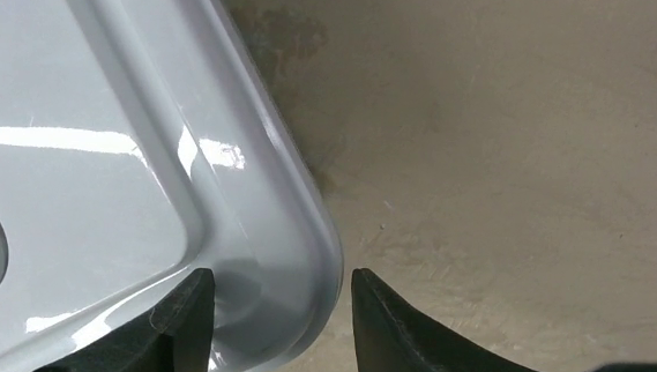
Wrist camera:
Is the point at 187,361 nearer the camera than the point at 457,367 is?
[1] No
[2] Yes
1
